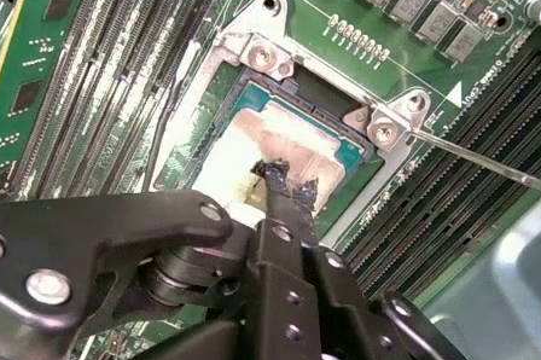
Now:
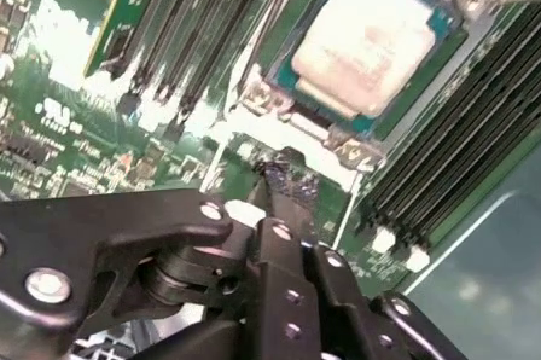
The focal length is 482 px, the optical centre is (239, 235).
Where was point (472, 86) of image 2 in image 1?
[394, 211]
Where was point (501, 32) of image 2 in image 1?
[420, 159]
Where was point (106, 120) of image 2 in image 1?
hidden
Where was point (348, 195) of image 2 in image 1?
hidden
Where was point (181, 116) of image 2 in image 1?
hidden
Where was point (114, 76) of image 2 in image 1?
hidden
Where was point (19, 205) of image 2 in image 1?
on the gripper
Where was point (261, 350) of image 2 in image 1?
on the gripper
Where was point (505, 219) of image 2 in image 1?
hidden
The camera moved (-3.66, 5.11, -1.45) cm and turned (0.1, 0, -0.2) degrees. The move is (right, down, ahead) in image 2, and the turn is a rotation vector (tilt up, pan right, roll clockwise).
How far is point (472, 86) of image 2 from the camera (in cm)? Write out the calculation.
In image 1: (394, 211)
Lens distortion: small
With the camera's turn undone = (394, 211) rotated by (-0.1, 0, 0.2) degrees = (394, 212)
Shift in y = 212 - 86 = 126 px
Pixels from centre = 212 - 235 = -23 px
Depth = (focal length × move down - pixels from centre × move ahead) / shift = (482 × 5.11 - (-23) × (-1.45)) / 126 = (2463.02 - 33.35) / 126 = 2429.67 / 126 = 19.3 cm
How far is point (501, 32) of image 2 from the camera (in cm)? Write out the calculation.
In image 1: (420, 159)
Lens distortion: small
With the camera's turn undone = (420, 159) rotated by (-0.1, 0, 0.2) degrees = (420, 160)
Shift in y = 160 - 32 = 128 px
Pixels from centre = 160 - 235 = -75 px
Depth = (focal length × move down - pixels from centre × move ahead) / shift = (482 × 5.11 - (-75) × (-1.45)) / 128 = (2463.02 - 108.75) / 128 = 2354.27 / 128 = 18.4 cm
